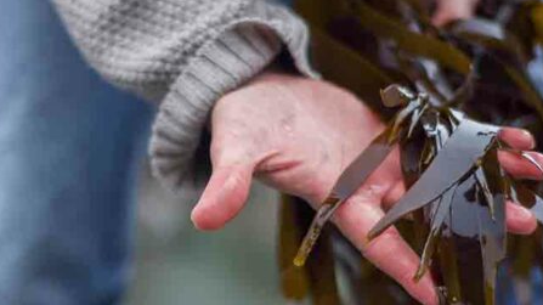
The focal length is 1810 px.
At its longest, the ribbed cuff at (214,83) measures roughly 0.104 m.
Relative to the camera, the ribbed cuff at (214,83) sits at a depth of 0.885 m.
